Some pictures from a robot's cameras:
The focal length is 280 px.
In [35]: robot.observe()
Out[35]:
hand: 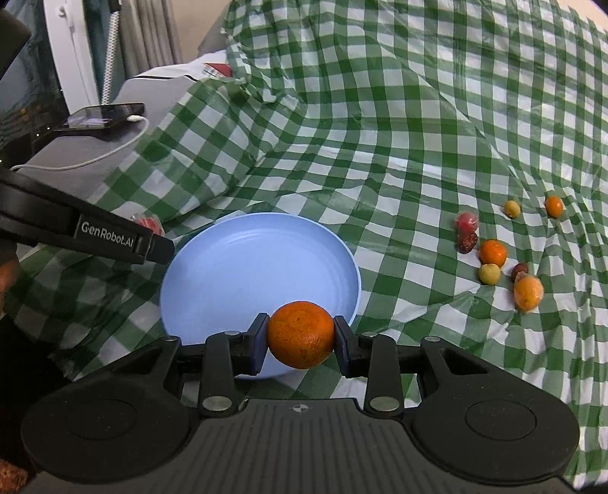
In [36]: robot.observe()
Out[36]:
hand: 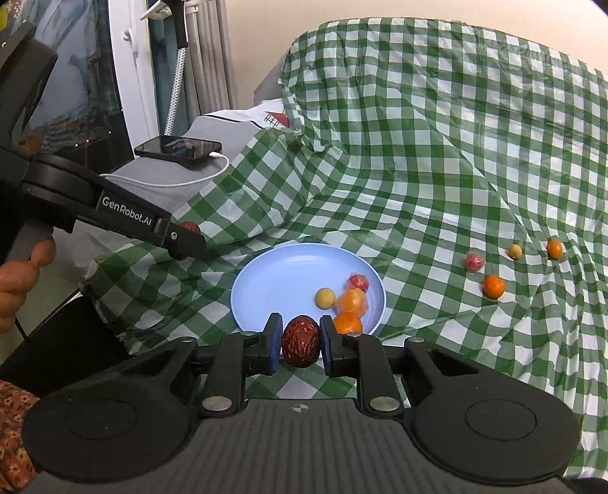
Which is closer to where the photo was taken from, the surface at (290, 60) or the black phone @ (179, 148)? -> The black phone @ (179, 148).
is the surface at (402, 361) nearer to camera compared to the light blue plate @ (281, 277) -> Yes.
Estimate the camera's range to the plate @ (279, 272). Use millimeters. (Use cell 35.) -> 306 mm.
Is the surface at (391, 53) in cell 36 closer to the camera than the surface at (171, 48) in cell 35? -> Yes.
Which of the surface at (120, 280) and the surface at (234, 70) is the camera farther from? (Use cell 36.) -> The surface at (234, 70).
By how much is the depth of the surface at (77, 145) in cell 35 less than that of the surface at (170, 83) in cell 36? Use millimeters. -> 520 mm.
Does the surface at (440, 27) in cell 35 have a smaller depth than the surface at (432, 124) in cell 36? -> Yes.
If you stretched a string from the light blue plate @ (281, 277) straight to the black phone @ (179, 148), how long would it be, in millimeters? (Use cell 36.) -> 278 mm.
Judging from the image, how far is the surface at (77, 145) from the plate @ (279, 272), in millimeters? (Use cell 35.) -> 307 mm.
